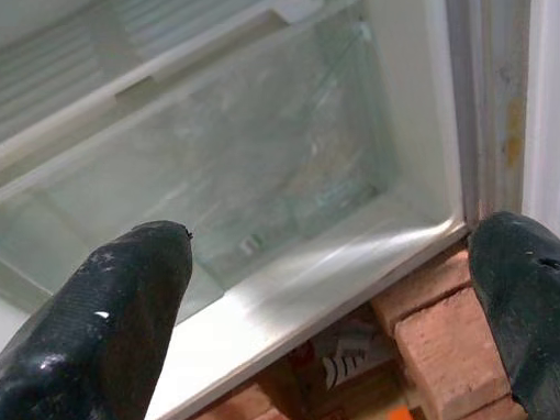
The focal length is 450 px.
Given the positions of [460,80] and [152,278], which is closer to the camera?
[152,278]

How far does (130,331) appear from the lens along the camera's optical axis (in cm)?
6.8

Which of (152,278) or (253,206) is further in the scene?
(253,206)

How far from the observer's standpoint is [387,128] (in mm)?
447

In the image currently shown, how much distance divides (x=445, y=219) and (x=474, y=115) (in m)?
0.137

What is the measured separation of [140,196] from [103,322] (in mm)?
330

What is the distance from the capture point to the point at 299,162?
1.415 feet

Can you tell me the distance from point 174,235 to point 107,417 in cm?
3.8

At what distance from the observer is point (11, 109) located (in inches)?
13.81

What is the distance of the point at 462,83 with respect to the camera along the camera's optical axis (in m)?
0.316

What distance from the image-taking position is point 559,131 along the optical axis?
24.8 cm

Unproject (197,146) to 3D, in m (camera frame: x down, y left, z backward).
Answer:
(-0.052, 0.068, -0.374)

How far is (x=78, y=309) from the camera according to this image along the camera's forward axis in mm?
63

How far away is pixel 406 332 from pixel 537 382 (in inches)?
14.88

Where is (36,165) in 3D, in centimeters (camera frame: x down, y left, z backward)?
(-3.1, 17.0, -32.0)

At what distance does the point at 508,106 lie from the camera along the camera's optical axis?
289 mm

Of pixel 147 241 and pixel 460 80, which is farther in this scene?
pixel 460 80
